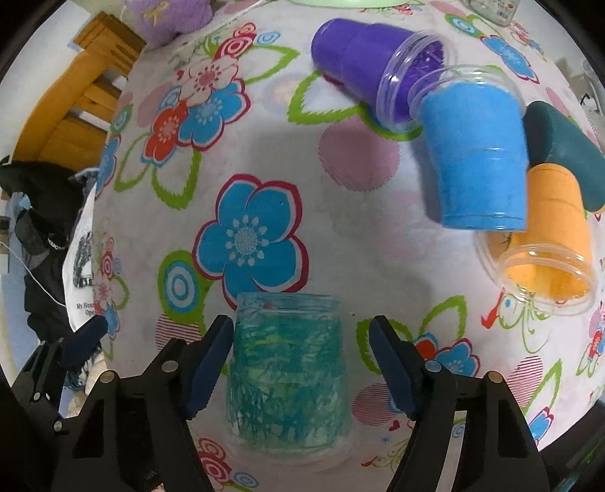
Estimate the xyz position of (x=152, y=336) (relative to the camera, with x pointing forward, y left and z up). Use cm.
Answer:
(16.9, 13.3, -6.9)

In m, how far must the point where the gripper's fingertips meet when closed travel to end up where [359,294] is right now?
0.04

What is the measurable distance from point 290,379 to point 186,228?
13.1 centimetres

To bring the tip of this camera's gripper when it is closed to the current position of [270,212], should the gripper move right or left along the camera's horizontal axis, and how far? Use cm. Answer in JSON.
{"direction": "left", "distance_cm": 2.1}

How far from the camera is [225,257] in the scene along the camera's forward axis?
0.15 metres

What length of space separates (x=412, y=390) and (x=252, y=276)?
0.12 meters

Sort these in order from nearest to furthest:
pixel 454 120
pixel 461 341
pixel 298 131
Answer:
pixel 454 120 → pixel 461 341 → pixel 298 131

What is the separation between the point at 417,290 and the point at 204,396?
127 mm

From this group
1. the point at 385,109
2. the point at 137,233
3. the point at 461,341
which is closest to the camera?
the point at 385,109

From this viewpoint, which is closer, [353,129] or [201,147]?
[353,129]

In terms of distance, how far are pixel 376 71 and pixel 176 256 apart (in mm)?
183

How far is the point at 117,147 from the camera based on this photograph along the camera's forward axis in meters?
0.19

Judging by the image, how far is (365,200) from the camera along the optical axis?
137 millimetres

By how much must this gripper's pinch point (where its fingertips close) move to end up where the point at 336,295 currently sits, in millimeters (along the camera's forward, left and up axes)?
(10, -20, 14)

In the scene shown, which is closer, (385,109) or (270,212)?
(385,109)

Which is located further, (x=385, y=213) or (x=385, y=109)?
(x=385, y=213)

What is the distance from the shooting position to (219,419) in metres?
0.15

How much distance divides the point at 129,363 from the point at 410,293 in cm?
26.5

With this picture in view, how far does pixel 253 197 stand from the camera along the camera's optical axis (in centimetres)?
15.2

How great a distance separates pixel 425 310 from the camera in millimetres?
128

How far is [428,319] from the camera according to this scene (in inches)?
5.01

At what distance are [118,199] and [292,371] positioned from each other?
0.771 ft

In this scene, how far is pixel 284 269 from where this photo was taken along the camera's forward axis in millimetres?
147

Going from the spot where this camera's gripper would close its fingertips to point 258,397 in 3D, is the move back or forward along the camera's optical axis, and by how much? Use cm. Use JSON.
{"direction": "back", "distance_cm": 2.8}

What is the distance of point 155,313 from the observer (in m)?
0.17

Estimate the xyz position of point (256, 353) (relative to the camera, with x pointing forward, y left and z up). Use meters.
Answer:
(0.108, 0.022, -0.047)

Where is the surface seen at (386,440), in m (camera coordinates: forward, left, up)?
(0.127, -0.065, -0.137)
